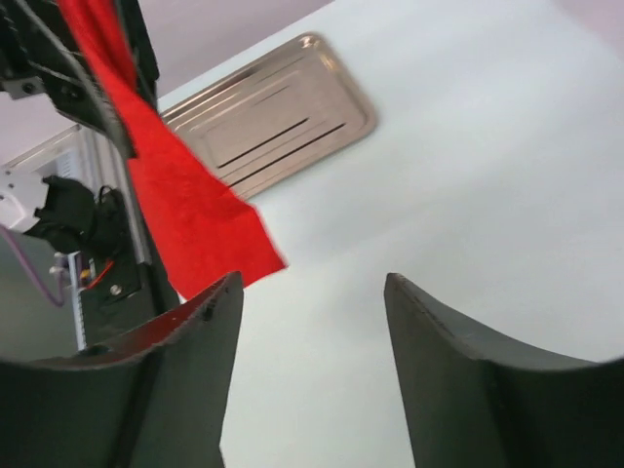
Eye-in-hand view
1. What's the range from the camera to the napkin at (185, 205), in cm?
18 cm from the camera.
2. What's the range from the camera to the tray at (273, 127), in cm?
62 cm from the camera.
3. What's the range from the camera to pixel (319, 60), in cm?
65 cm from the camera.
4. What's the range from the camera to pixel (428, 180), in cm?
52 cm from the camera.
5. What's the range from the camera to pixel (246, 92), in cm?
67 cm from the camera.
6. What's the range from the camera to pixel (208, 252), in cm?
20 cm from the camera.
